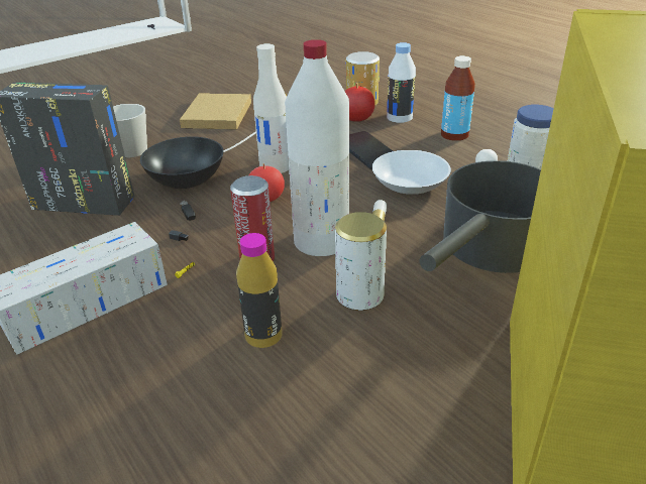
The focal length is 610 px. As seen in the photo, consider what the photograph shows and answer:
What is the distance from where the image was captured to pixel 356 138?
1237mm

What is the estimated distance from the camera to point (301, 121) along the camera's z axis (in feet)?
2.635

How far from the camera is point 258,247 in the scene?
69.3 centimetres

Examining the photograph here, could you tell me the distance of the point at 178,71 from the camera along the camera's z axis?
162.1 centimetres

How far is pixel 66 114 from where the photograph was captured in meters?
0.936

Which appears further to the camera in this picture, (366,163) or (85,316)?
(366,163)

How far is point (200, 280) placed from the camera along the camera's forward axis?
0.885 m

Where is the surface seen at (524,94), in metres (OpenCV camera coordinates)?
(0.472, -0.347, 1.423)

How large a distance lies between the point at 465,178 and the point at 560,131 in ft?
1.307

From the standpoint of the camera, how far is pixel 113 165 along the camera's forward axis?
100.2cm

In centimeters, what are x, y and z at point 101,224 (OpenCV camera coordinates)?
(-37.3, -3.0, 101.6)

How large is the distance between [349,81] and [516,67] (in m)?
0.503

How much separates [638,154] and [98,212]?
35.31 inches

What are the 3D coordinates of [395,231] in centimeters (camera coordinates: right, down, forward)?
(11.6, -1.7, 97.5)

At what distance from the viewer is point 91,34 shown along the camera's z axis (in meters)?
1.882

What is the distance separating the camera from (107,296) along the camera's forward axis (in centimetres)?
82.0

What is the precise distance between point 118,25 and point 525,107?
1.447 metres

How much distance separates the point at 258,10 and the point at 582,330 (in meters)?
1.931

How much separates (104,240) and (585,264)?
2.146 feet

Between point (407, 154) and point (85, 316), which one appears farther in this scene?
point (407, 154)
